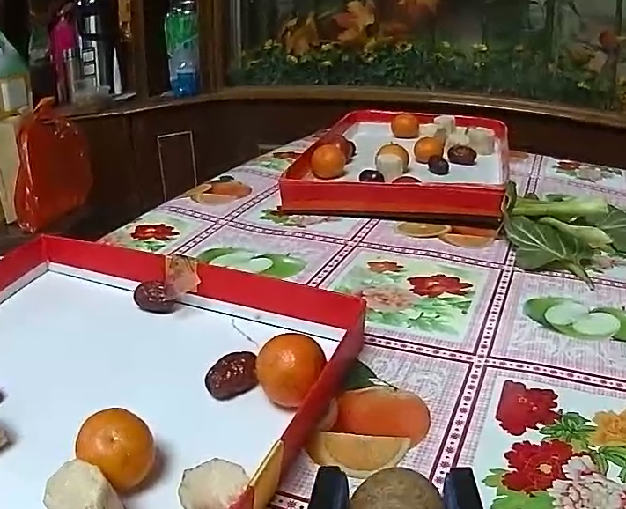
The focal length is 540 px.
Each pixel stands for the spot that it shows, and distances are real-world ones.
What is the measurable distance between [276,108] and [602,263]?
3.838ft

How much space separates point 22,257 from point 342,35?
45.91 inches

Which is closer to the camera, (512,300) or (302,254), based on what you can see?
(512,300)

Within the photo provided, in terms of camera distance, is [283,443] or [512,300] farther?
[512,300]

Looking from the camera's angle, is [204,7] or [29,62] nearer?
[204,7]

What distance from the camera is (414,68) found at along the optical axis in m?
1.329

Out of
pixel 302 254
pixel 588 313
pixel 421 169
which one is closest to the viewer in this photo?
pixel 588 313

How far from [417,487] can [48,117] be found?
4.943 ft

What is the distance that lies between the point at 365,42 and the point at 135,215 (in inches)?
31.96

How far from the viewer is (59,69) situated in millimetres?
1634

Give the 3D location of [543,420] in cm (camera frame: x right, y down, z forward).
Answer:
(10.8, 7.7, 23.0)

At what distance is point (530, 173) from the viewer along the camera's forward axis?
23.02 inches

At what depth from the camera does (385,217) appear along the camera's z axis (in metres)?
0.472

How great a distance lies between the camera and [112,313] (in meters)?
0.331

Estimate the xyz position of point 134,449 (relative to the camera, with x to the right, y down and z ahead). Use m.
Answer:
(-0.072, 0.073, 0.195)

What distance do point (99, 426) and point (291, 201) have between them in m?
0.318

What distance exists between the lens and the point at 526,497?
189mm

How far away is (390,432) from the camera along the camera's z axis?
233 millimetres

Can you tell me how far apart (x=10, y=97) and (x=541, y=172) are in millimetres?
1762

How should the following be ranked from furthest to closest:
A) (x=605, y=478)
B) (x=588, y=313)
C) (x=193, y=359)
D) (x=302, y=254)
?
(x=302, y=254)
(x=588, y=313)
(x=193, y=359)
(x=605, y=478)

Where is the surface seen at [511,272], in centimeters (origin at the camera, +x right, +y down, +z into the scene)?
(14.2, 1.1, 37.1)

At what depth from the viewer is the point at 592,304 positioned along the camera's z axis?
12.70 inches

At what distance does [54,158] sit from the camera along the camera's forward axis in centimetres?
136.4
